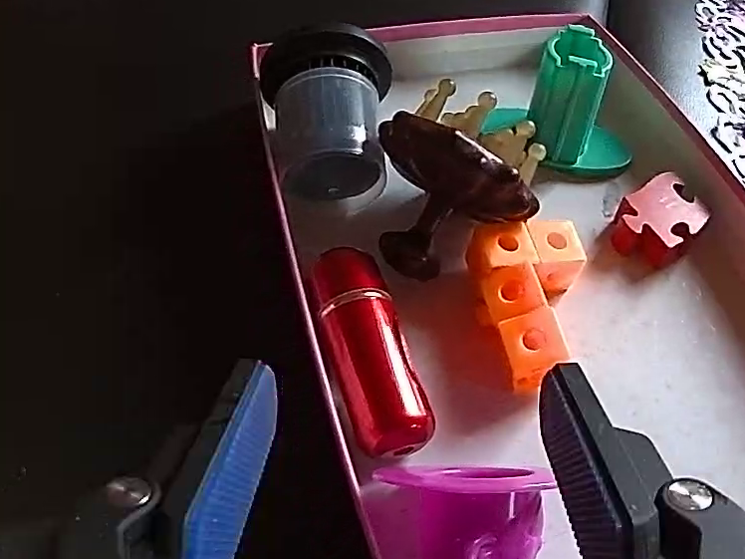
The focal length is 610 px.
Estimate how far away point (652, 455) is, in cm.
8.6
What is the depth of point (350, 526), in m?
0.170
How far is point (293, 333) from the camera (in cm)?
21.5
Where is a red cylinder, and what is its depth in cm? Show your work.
Position in the image: (358, 322)
Opposite edges: (329, 366), (404, 339)
Apparent span = sqrt((404 - 329)^2 + (366 - 339)^2) = 80 px
Actual span: about 2.5 cm
Depth = focal length * actual span / apparent span = 610 * 2.5 / 80 = 19.1 cm
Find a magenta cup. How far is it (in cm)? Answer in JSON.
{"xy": [479, 519], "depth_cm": 13.5}
